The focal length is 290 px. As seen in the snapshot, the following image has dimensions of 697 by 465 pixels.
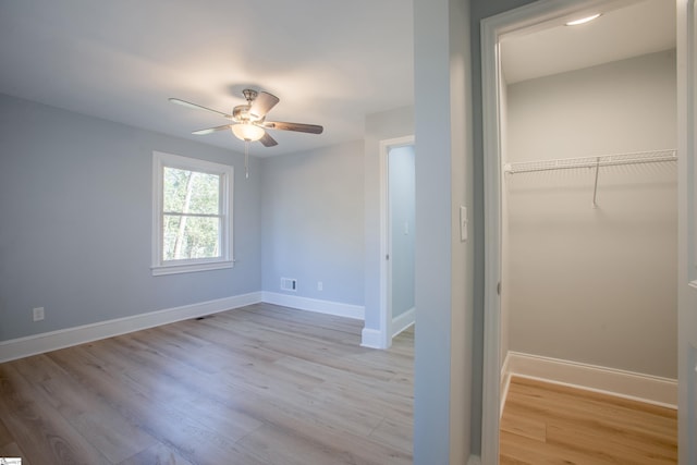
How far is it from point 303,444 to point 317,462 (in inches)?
6.1

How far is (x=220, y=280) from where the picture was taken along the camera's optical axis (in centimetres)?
443

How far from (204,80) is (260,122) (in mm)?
529

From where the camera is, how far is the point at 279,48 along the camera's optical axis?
1986 mm

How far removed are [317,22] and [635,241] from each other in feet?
8.59

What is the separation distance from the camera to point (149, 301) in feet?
11.9

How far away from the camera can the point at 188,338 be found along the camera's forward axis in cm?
326

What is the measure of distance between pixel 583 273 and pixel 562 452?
4.19ft

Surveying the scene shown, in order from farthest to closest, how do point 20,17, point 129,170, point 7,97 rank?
1. point 129,170
2. point 7,97
3. point 20,17

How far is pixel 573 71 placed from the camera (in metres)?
2.27

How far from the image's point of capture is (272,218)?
4.88 metres

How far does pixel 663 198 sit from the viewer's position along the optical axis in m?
2.01

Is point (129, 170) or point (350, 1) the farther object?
point (129, 170)

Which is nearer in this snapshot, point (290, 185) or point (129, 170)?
point (129, 170)

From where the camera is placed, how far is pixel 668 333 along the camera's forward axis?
1.99 m

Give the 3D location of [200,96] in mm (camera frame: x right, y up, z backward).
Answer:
(-1368, 1262, -2703)

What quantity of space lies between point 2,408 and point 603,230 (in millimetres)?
4340

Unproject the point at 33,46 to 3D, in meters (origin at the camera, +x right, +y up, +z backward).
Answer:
(-2.11, 1.25, -1.96)

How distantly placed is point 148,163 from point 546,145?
4272 millimetres

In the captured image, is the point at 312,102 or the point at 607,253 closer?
the point at 607,253

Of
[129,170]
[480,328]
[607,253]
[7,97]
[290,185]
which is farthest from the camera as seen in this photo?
[290,185]

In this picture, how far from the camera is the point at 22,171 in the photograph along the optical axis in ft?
9.05

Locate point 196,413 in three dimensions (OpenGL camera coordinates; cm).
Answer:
(-99, -118, -191)
